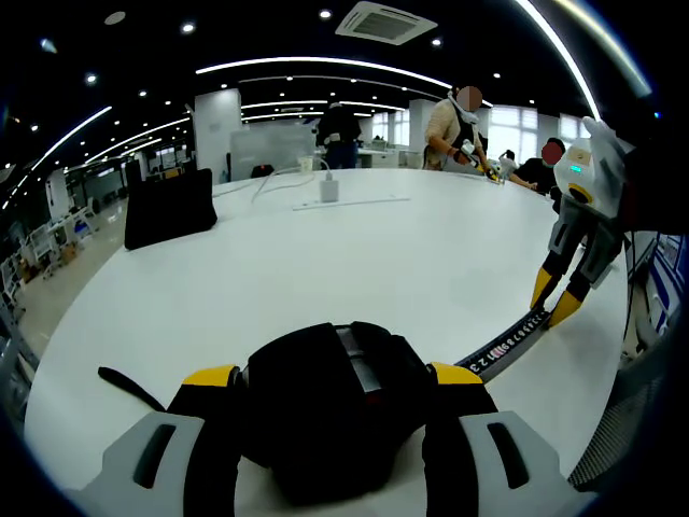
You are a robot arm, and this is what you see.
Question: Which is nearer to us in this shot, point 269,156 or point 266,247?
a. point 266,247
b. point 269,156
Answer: a

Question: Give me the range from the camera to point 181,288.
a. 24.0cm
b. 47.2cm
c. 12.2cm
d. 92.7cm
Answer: a

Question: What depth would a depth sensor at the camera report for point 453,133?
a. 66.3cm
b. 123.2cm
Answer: b

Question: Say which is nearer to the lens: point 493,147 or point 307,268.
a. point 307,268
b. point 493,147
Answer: a

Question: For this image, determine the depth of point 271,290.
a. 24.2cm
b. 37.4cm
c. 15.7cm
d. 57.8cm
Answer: a

